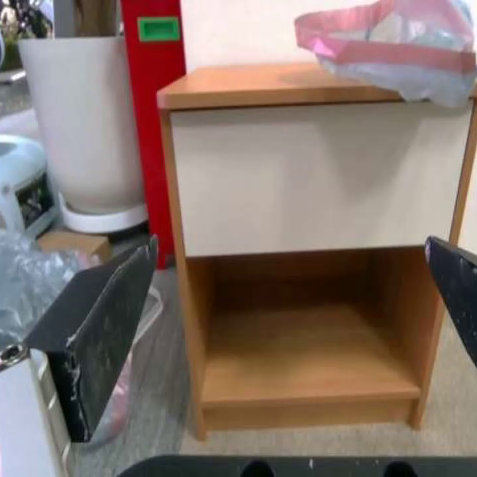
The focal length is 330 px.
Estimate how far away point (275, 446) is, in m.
0.553
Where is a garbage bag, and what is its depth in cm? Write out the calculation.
Pixel: (393, 49)
Edge pixels: (313, 53), (475, 53)
Apparent size = 475 - 313 = 162 px
Physical size: about 15.2 cm
Depth = focal length * physical size / apparent size = 330 * 15.2 / 162 = 31.0 cm
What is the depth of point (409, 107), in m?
0.375
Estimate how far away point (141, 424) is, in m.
0.590
